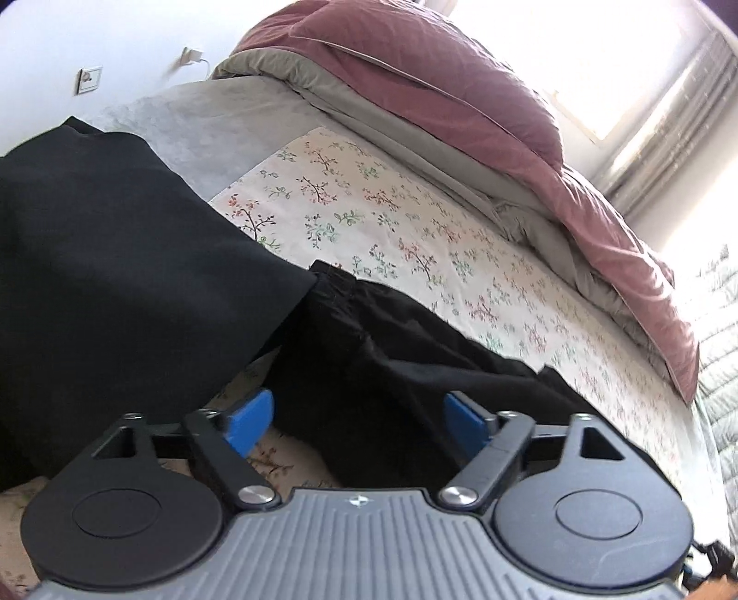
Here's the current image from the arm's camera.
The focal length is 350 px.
Which has the larger depth value, the surface at (297, 227) or the mauve duvet at pixel (461, 106)? Return JSON. Answer: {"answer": "mauve duvet at pixel (461, 106)"}
Along the viewing direction, how far away is the surface at (374, 71)? Measure in centimetres. No need to be exact. Return JSON. Answer: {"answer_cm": 59}
Where in the image do you see the floral sheet, and how far from the camera (in centimetres)? Return JSON. Answer: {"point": [415, 221], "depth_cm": 48}
